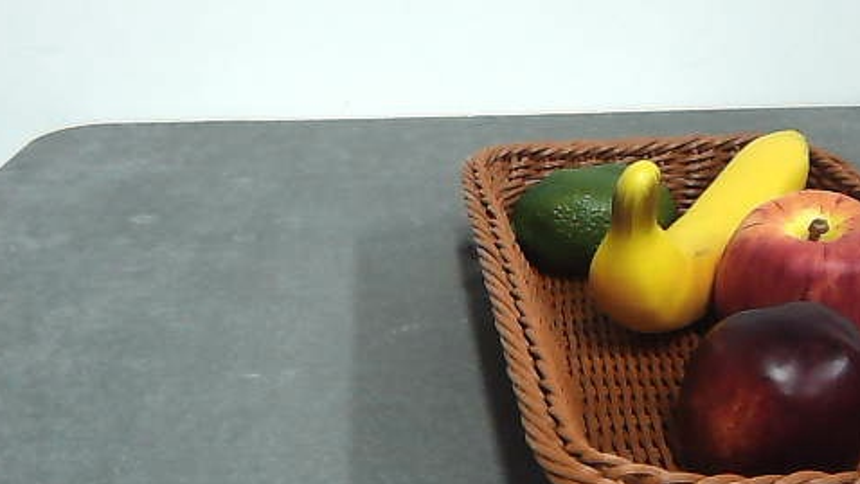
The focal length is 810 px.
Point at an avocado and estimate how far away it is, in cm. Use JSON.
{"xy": [585, 215], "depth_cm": 40.3}
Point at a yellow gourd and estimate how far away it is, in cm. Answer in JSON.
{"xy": [646, 261], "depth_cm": 32.2}
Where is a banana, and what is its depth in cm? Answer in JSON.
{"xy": [743, 188], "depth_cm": 39.3}
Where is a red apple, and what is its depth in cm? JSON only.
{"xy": [812, 254], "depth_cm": 31.1}
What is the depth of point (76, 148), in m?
0.665
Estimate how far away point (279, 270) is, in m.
0.470
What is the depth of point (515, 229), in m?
0.426
